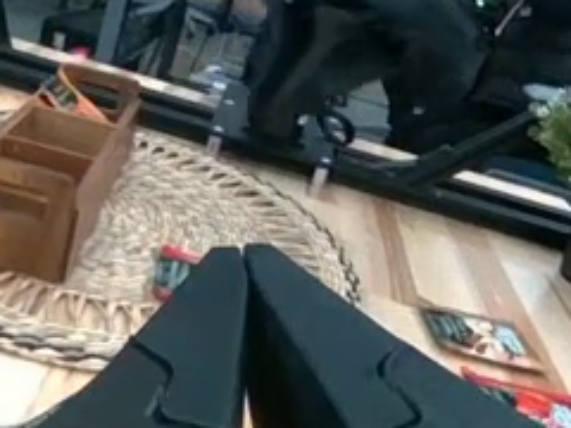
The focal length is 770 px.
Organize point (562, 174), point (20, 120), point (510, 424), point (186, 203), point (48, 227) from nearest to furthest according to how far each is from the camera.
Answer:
point (510, 424), point (48, 227), point (20, 120), point (186, 203), point (562, 174)

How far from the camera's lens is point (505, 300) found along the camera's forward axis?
0.641 meters

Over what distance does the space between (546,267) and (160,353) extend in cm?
70.9

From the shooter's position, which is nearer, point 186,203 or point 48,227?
point 48,227

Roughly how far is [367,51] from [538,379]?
0.241 metres

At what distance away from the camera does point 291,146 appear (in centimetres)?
77.7

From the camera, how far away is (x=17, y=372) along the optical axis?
0.372 m

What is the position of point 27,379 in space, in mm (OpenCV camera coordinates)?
(-127, 81, 371)

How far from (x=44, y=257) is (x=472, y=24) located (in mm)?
282

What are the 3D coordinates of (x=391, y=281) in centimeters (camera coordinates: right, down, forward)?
(7.7, 5.0, 60.6)

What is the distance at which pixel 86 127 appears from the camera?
22.33 inches

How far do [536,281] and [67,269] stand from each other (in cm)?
42.5

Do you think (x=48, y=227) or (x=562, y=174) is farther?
(x=562, y=174)

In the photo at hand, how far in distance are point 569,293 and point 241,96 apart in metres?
0.385

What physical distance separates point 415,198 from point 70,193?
0.428 metres

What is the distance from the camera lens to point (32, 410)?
1.155 feet

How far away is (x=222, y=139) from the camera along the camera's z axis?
2.468ft

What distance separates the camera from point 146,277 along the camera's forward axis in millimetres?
489

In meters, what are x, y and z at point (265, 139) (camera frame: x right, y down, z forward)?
(-0.022, -0.076, 0.776)

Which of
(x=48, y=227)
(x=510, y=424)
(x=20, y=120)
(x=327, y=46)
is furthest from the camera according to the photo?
(x=20, y=120)

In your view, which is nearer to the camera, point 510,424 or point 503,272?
point 510,424

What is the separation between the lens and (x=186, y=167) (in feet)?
2.226

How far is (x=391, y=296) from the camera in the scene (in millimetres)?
584
